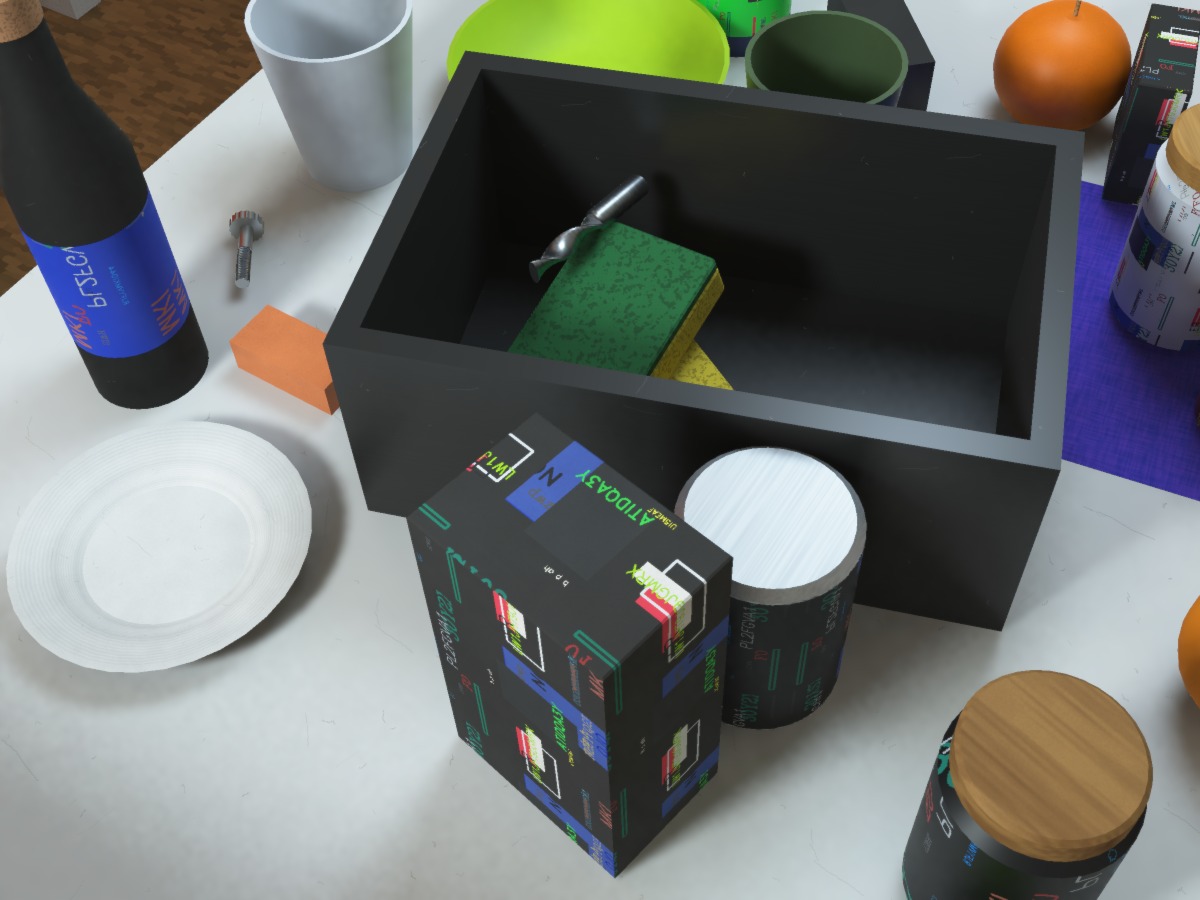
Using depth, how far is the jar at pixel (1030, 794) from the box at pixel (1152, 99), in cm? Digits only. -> 43.3
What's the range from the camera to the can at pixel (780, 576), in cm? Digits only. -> 53.8
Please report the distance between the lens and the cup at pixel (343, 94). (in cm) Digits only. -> 76.9
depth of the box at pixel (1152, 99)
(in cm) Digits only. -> 75.4
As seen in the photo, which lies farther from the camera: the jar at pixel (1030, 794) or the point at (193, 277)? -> point at (193, 277)
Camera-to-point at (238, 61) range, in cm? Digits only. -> 225.8
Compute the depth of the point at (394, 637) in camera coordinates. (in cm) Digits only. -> 65.4
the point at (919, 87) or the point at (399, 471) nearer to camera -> point at (399, 471)
